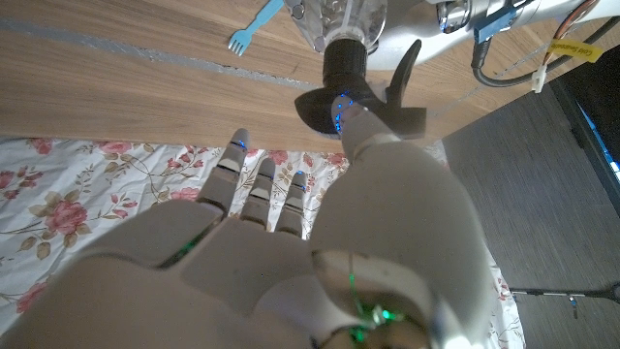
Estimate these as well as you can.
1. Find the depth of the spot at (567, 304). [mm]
1421
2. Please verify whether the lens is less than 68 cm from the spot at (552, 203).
no
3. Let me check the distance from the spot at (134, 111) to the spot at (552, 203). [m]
2.286
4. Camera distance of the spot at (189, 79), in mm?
353
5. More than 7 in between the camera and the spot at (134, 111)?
yes
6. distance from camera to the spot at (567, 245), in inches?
56.9
